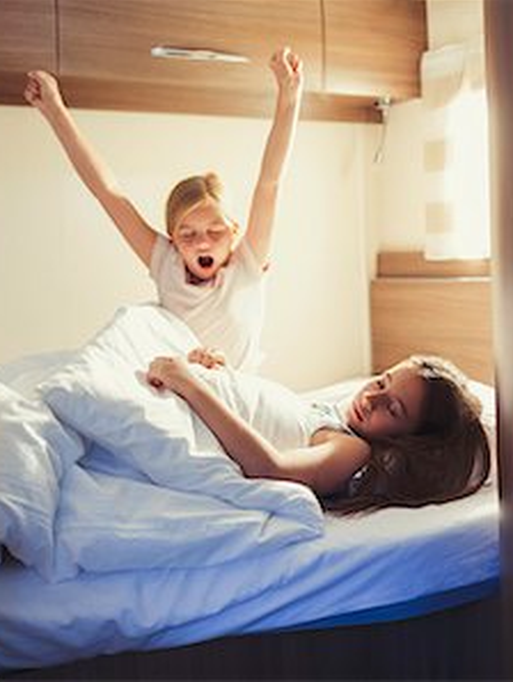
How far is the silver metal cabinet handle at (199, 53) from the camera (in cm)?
254.6
